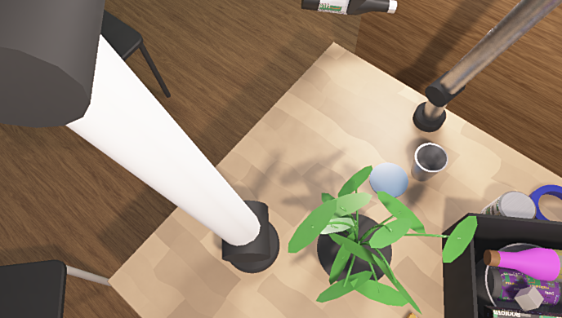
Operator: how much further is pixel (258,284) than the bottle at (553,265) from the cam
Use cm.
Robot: 16.6cm more distance.
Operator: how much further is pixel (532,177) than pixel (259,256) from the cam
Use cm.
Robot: 19.3cm more distance.
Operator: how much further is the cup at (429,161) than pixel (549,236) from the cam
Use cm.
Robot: 15.2cm more distance.
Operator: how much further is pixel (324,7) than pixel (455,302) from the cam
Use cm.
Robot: 18.3cm more distance.
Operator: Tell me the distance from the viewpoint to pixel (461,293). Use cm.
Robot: It's 81.9cm away.
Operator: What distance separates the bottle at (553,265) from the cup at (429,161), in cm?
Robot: That's roughly 34.1cm.
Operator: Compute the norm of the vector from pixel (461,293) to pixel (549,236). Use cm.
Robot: 23.4cm
